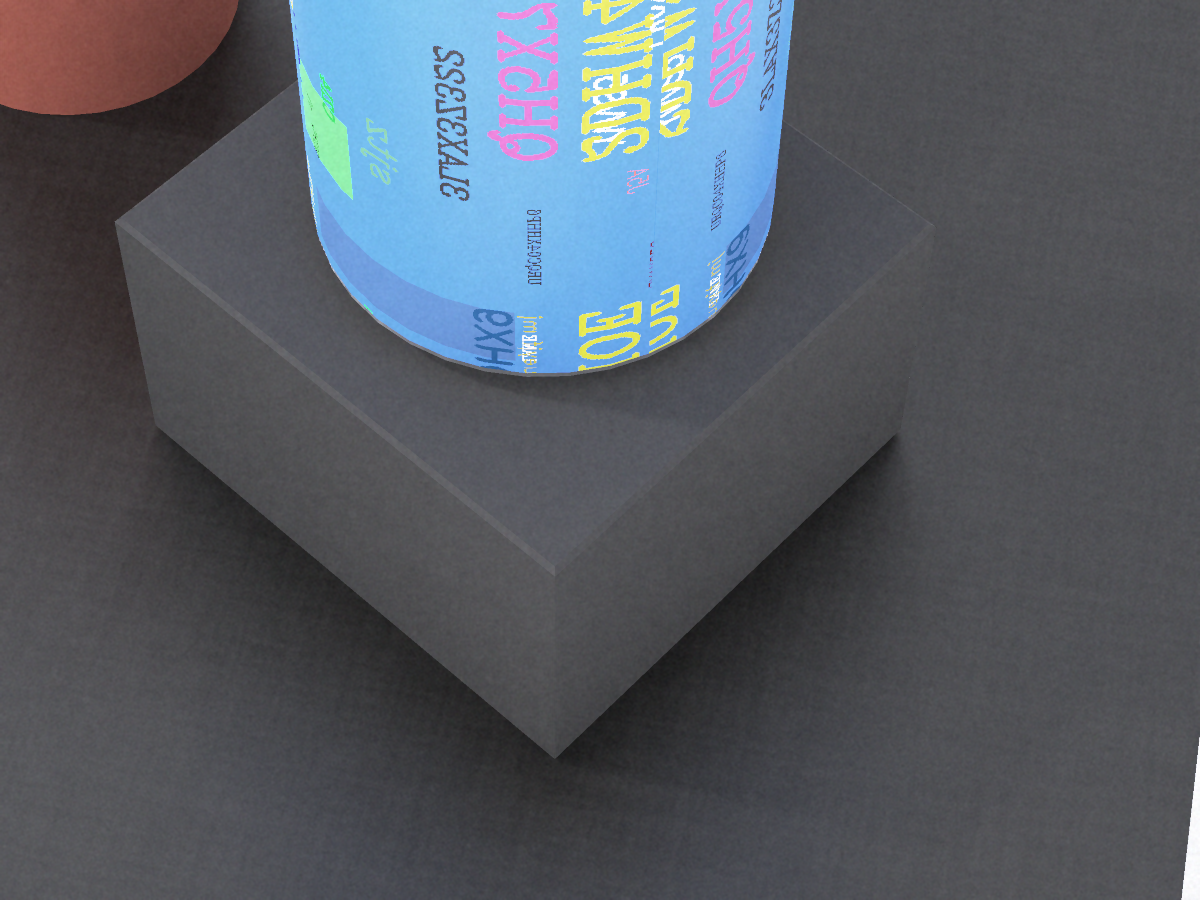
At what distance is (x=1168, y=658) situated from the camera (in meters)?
0.451

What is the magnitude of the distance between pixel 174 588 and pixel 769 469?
9.4cm

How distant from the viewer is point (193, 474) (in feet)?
1.532

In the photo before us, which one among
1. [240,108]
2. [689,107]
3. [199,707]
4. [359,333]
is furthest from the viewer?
[240,108]

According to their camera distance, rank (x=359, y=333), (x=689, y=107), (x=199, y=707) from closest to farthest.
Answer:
(x=689, y=107) < (x=359, y=333) < (x=199, y=707)

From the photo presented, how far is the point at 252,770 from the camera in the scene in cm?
43.9

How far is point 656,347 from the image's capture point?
408 mm

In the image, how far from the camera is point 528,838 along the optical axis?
43.3cm

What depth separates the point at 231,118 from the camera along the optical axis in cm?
50.7

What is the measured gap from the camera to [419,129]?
36.8 cm

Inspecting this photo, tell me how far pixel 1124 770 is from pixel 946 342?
0.081 metres

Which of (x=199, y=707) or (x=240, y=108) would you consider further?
(x=240, y=108)

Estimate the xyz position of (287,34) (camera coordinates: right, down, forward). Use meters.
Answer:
(-0.054, -0.072, 0.517)

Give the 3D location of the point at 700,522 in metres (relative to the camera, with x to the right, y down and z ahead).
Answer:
(0.014, 0.010, 0.426)

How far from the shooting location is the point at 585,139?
1.197 ft

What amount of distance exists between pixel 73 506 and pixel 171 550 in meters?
0.018

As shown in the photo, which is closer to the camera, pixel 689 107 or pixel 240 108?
pixel 689 107

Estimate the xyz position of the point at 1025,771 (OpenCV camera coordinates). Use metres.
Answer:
(0.063, 0.048, 0.440)

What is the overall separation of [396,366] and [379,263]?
0.019 meters

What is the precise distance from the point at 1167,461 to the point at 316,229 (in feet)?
0.467

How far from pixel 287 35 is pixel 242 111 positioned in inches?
0.73

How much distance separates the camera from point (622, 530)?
15.92 inches
